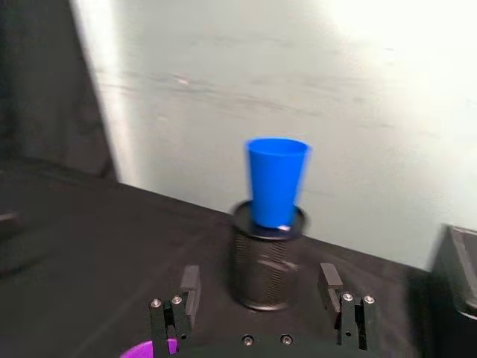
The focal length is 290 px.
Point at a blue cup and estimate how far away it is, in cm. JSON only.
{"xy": [276, 158], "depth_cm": 26.4}
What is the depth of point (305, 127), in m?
0.669
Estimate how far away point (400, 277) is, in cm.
37.4
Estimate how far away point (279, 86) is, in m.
0.665
